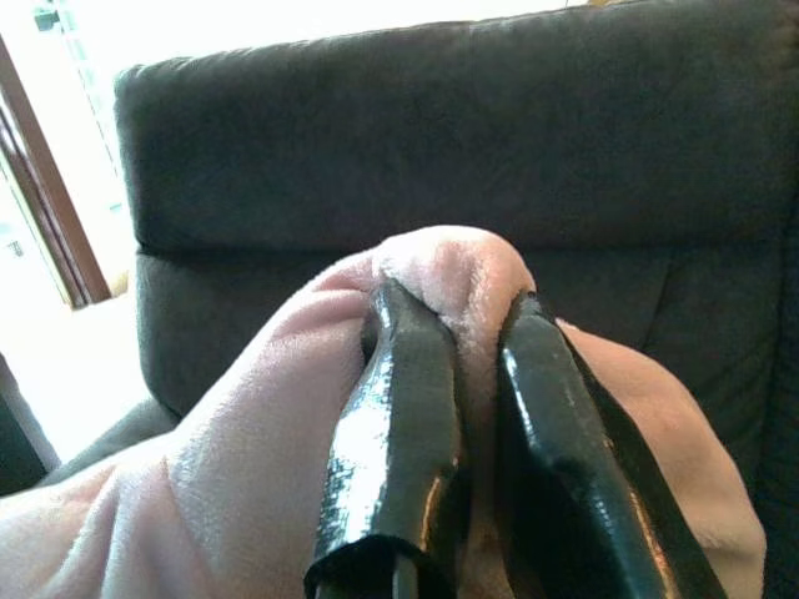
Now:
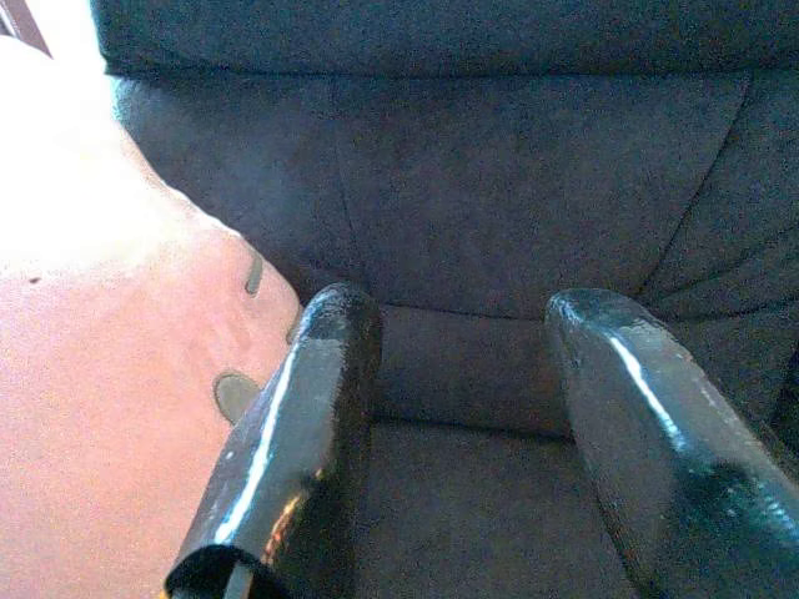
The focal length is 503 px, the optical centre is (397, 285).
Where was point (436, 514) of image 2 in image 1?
out of view
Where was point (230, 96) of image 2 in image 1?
[246, 274]
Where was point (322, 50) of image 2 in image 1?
[324, 237]
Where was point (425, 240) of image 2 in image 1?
hidden
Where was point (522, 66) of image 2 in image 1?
hidden
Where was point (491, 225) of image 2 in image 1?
hidden
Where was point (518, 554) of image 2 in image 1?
out of view
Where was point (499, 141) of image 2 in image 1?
hidden
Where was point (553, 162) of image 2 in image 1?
hidden
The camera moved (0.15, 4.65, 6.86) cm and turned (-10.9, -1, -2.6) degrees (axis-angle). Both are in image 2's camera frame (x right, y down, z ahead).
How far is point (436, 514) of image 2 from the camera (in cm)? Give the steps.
Match in image 1: out of view, so can't triangulate
Depth by eye ≈ 38.9 cm
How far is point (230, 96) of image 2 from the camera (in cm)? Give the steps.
Match in image 1: (246, 274)
Lens distortion: small
With the camera's turn undone = (246, 274) rotated by (10.9, 1, 2.6) degrees = (255, 170)
Parallax in y = 170 − 96 = 74 px
Pixels from centre = 170 − 285 = -115 px
Depth = (focal length × move down − pixels from centre × move ahead) / parallax = (503 × 4.65 − (-115) × 6.86) / 74 = (2338.95 − (-788.9)) / 74 = 3127.85 / 74 = 42.3 cm
